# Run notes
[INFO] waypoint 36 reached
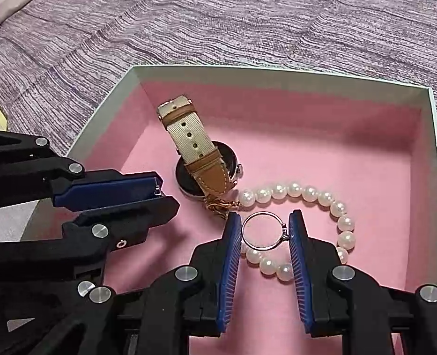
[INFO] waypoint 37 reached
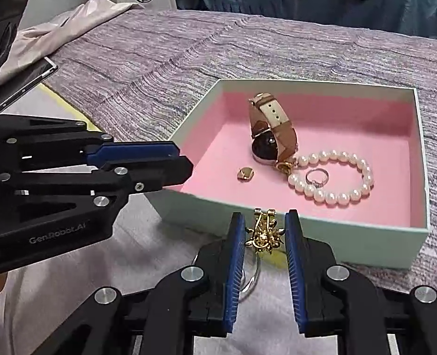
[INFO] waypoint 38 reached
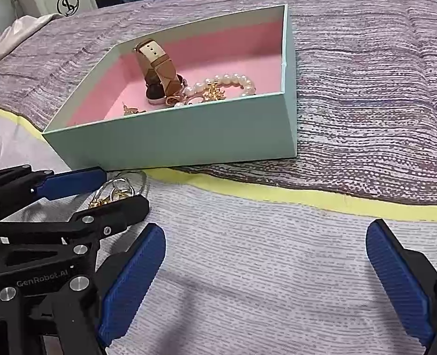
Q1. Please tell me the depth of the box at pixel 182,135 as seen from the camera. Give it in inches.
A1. 6.9 inches.

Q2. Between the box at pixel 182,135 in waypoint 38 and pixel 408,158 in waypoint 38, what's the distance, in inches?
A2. 5.5 inches.

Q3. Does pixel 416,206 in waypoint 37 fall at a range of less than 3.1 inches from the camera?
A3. No.

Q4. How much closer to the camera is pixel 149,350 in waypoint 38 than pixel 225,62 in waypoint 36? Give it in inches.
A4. 4.9 inches.

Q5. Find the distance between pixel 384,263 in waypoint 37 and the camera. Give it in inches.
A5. 6.2 inches.

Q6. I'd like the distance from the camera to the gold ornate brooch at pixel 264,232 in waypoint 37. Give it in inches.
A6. 4.8 inches.

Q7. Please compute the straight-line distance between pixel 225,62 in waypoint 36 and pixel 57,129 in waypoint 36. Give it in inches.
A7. 6.8 inches.

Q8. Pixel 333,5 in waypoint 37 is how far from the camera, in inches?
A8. 28.1 inches.

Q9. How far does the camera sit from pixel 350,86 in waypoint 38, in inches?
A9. 8.0 inches.

